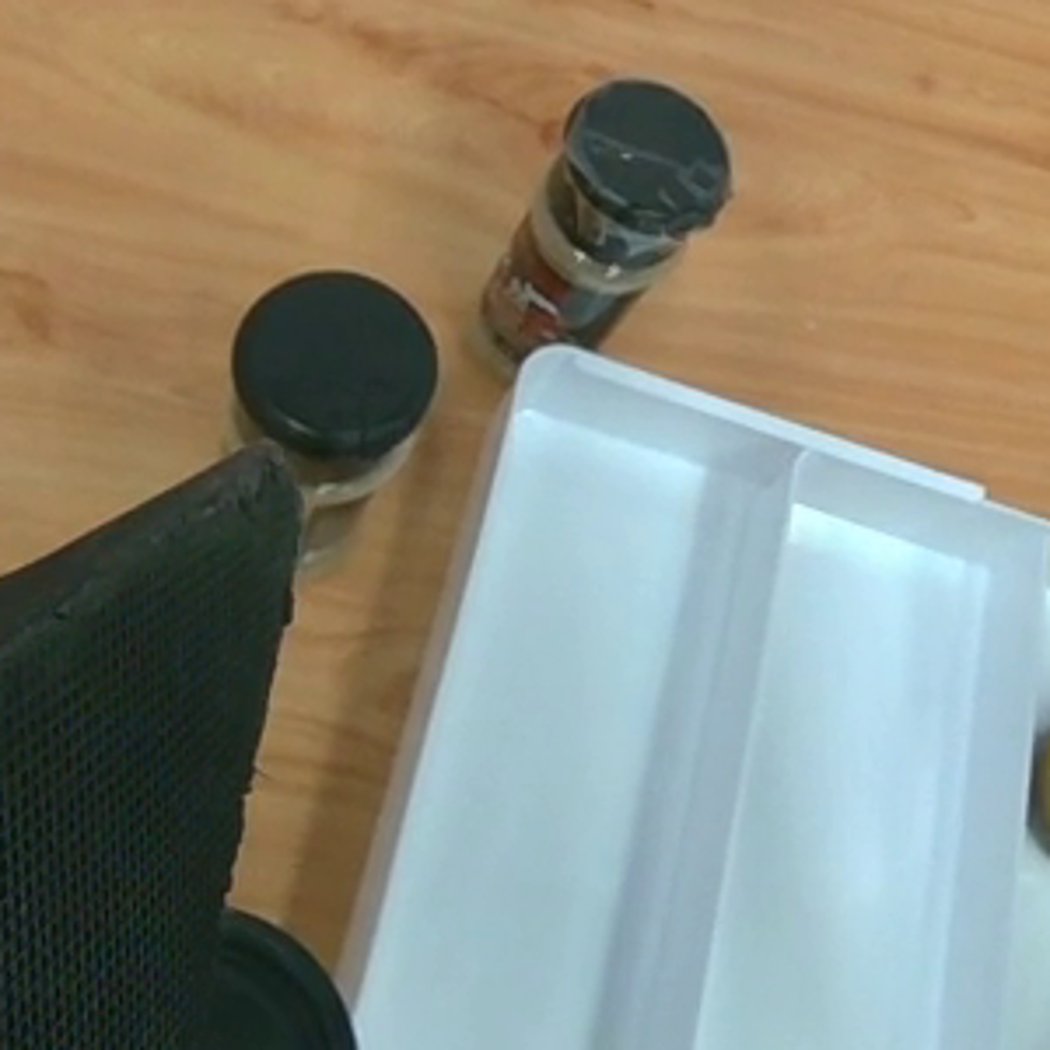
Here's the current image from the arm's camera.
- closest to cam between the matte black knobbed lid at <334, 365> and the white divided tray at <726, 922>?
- The matte black knobbed lid.
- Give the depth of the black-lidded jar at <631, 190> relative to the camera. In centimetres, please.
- 34.3 cm.
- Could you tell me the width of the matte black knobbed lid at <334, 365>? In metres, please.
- 0.040 m.
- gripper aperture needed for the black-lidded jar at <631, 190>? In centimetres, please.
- 3.6 cm.
